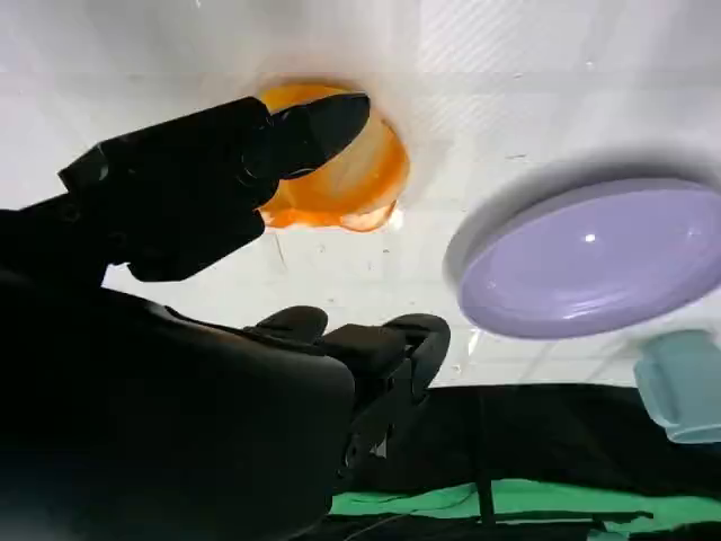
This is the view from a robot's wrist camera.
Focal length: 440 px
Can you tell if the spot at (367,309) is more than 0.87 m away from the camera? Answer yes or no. no
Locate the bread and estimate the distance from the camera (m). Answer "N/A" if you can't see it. N/A
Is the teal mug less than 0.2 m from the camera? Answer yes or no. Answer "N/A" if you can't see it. no
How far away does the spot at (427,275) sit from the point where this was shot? 0.35 m
